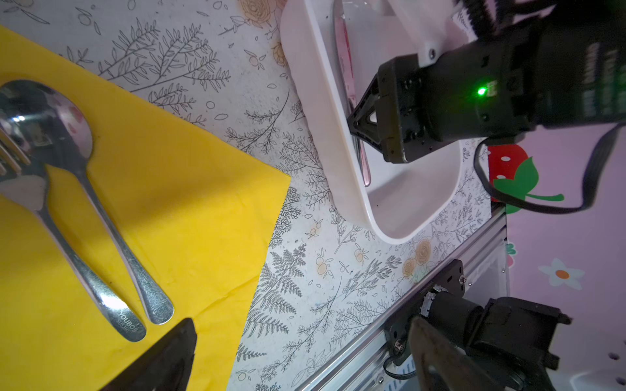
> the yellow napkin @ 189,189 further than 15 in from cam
no
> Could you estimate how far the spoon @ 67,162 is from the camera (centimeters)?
about 13.7 cm
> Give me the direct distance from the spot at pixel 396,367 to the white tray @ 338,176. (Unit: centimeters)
about 29.3 cm
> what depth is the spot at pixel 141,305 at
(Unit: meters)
about 0.165 m
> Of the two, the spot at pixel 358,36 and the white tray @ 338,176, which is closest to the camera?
the white tray @ 338,176
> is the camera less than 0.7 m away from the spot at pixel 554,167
yes
